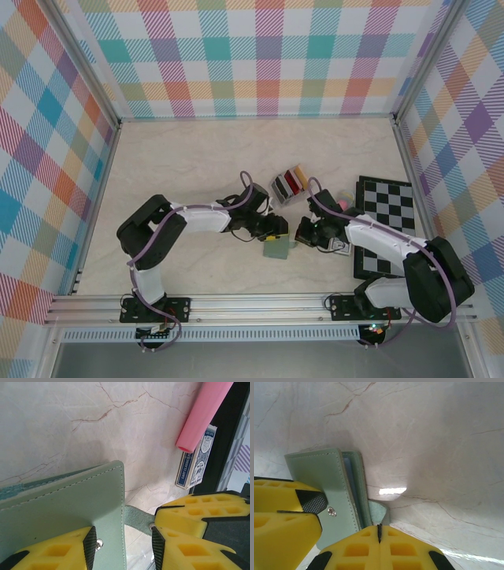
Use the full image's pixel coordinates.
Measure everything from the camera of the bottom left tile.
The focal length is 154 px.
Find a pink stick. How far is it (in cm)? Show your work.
Pixel: (203, 413)
Edge pixels: (192, 407), (212, 419)
Size in pixels = √((212 − 192)² + (419 − 407)²) = 23 px
True size ≈ 2.6 cm
Depth = focal length × true size ÷ size in pixels = 154 × 2.6 ÷ 23 = 17.4 cm
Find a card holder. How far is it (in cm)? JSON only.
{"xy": [66, 507], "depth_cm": 7.6}
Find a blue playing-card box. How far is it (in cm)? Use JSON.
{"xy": [195, 462], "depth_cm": 20.5}
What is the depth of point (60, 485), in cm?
7.0
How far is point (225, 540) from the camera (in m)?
0.094
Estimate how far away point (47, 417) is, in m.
0.072
